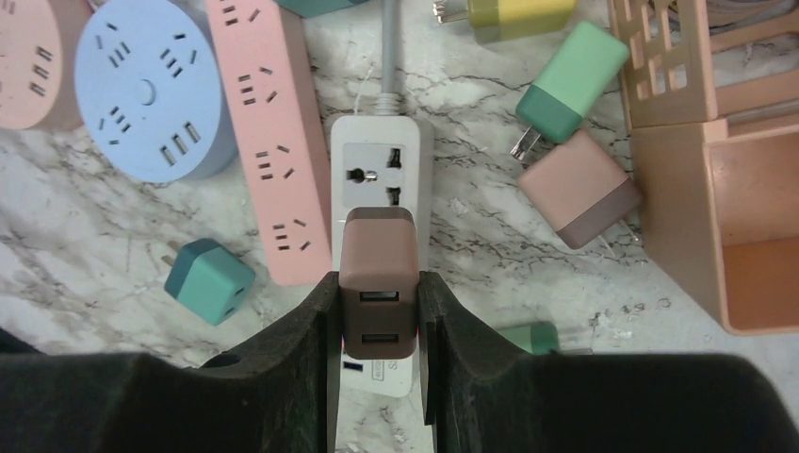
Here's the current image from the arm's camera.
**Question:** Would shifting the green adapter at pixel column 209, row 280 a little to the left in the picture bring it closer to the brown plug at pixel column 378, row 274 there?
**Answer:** no

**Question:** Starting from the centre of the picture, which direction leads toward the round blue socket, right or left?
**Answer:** left

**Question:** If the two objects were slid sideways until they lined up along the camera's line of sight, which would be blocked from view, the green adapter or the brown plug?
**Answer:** the green adapter

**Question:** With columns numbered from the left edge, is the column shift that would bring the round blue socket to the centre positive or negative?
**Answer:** positive

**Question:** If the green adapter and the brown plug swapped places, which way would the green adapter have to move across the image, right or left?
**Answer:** right

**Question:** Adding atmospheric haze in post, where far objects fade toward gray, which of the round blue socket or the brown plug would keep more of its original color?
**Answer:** the brown plug

